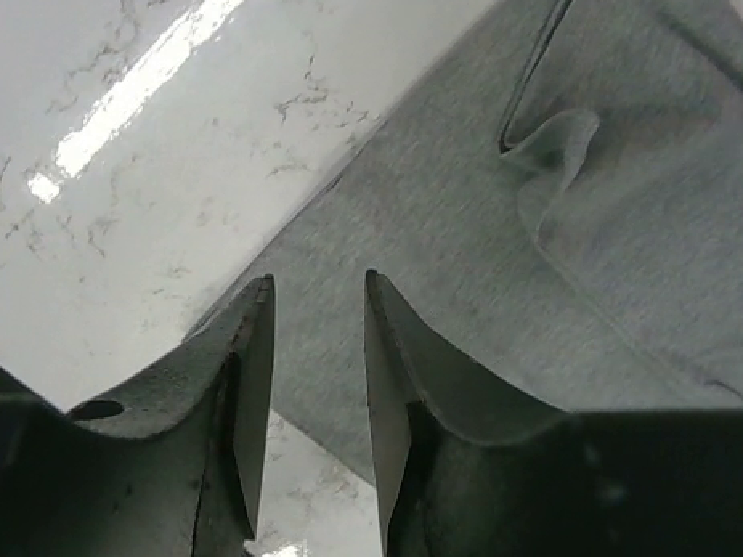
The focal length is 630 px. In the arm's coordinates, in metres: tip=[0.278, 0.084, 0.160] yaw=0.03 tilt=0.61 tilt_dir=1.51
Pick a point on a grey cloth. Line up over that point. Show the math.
Grey cloth: at (636, 178)
Where the gripper would land: (300, 167)
Gap right in the image ≈ 0.149 m
Gap up in the image ≈ -0.003 m
Image right, in the arm's axes = (cos(yaw), sin(yaw)) = (cos(0.03), sin(0.03)) = (1.000, 0.030)
Image up, in the arm's axes = (-sin(yaw), cos(yaw)) = (-0.030, 1.000)
Move = gap right × image right + gap up × image up = 0.149 × (1.000, 0.030) + (-0.003) × (-0.030, 1.000) = (0.149, 0.001) m
Target = tip + move = (0.278, 0.084) + (0.149, 0.001) = (0.427, 0.085) m
Length of the move = √(0.149² + 0.001²) = 0.149 m
Lined up to begin with (within 0.02 m)? 0.149 ≥ 0.02, so no
